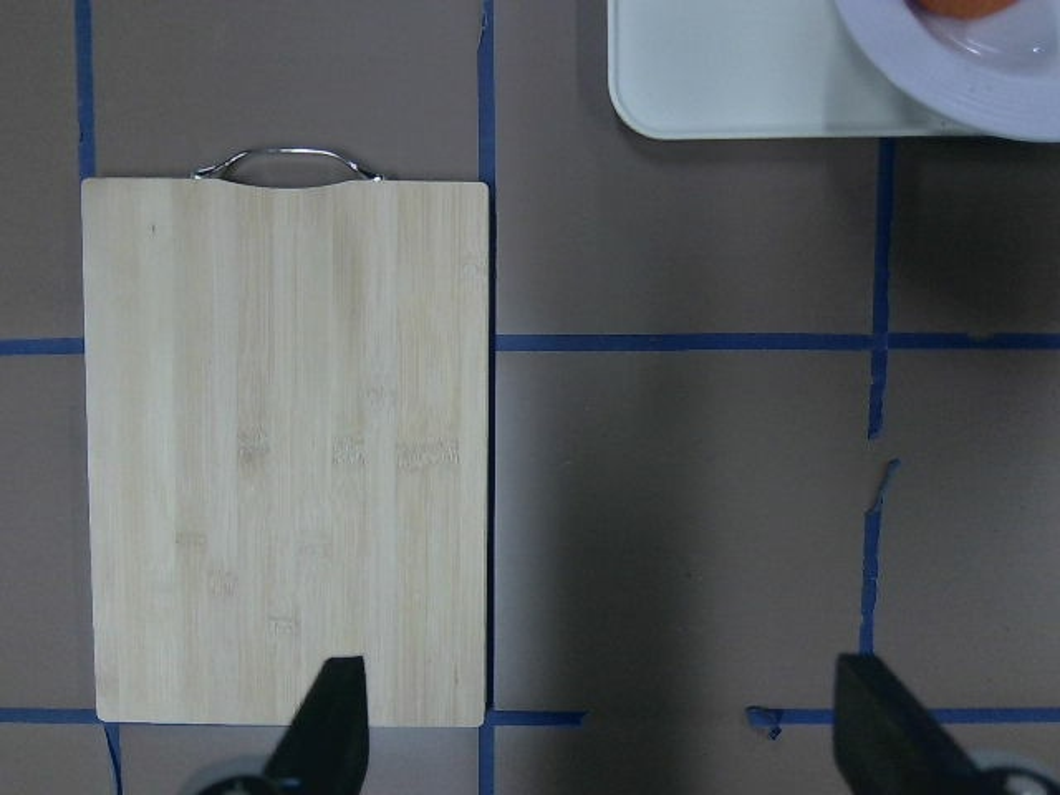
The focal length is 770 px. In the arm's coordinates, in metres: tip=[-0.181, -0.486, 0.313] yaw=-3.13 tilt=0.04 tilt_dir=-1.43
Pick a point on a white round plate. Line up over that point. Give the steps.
White round plate: pixel (987, 70)
Going straight down, the gripper lands at: (557, 458)
Offset right in the image ≈ 0.242 m
Offset up in the image ≈ 0.221 m
Image right, in the arm's axes = (cos(yaw), sin(yaw)) = (cos(-3.13), sin(-3.13)) = (-1.000, -0.012)
Image up, in the arm's axes = (-sin(yaw), cos(yaw)) = (0.012, -1.000)
Move = offset right * image right + offset up * image up = 0.242 * (-1.000, -0.012) + 0.221 * (0.012, -1.000) = (-0.239, -0.224) m
Goal = tip + move = (-0.181, -0.486) + (-0.239, -0.224) = (-0.420, -0.710) m
Distance to move = sqrt((-0.239)^2 + (-0.224)^2) = 0.328 m
Lined up before moving (within 0.02 m)? 0.328 >= 0.02, so no
